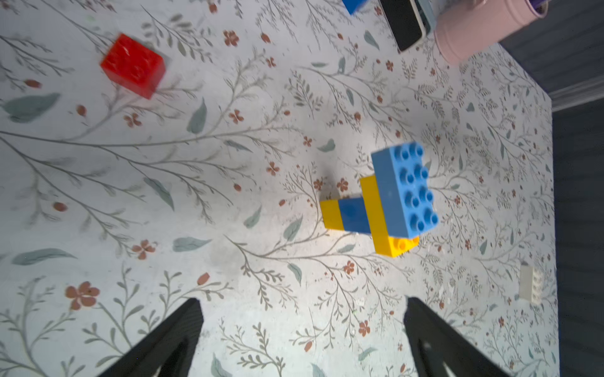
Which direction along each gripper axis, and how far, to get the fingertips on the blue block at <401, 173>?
7.2 centimetres right; 2.9 centimetres up; 7.7 centimetres forward
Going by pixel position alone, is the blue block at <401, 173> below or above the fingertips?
above
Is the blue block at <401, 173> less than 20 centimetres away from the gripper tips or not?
yes
